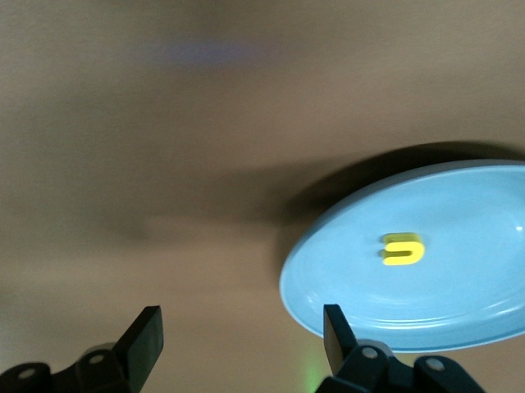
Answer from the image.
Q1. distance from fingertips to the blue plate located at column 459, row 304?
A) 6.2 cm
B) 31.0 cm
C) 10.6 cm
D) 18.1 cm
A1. D) 18.1 cm

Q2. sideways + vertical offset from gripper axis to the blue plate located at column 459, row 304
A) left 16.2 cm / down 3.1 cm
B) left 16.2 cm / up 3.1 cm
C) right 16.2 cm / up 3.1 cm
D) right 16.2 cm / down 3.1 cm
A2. D) right 16.2 cm / down 3.1 cm

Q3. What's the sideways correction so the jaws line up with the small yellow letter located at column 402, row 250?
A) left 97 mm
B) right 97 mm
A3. B) right 97 mm

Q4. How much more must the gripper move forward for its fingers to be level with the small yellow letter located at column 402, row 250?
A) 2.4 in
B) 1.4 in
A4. B) 1.4 in

